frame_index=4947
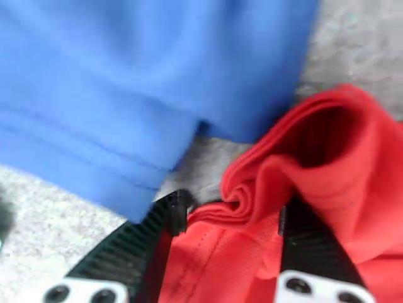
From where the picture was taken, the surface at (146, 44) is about 63mm away.
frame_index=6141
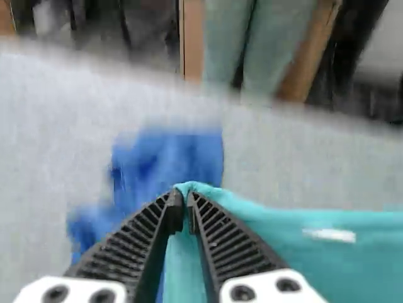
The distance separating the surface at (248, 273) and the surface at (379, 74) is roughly 1821mm.
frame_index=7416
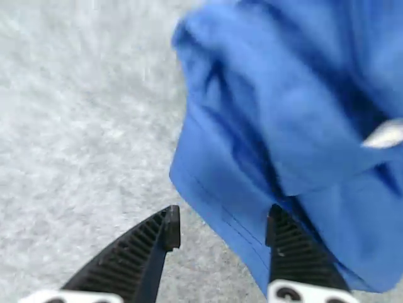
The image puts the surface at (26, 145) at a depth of 137mm.
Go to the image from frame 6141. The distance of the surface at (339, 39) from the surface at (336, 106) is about 353mm.
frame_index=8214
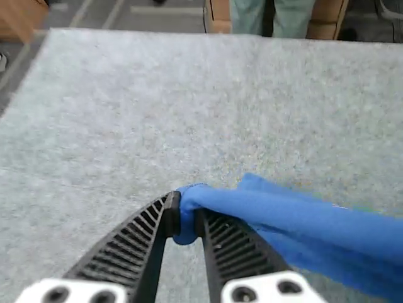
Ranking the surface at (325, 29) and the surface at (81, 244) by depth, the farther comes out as the surface at (325, 29).
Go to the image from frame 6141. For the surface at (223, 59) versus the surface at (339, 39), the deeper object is the surface at (339, 39).
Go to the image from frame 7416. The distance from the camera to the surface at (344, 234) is 117mm.
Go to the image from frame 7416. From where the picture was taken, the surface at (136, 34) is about 123mm away.
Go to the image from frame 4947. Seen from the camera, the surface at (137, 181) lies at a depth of 77mm.
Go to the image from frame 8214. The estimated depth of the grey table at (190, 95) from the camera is 446mm.
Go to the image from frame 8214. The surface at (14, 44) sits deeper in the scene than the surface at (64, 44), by 1289mm.
